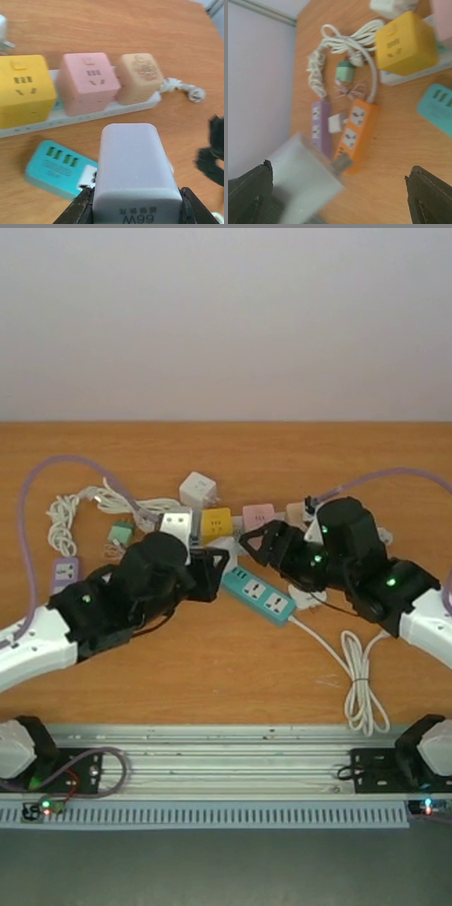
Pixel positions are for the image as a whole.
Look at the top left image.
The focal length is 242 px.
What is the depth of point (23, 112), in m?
0.257
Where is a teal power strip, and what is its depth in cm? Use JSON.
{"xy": [60, 168], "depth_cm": 28.6}
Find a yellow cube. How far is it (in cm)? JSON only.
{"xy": [20, 87], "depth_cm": 24.6}
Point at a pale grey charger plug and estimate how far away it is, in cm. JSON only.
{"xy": [136, 174], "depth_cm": 8.3}
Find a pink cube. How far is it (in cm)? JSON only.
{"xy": [90, 81], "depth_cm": 29.1}
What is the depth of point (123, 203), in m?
0.074
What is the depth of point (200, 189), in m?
0.408
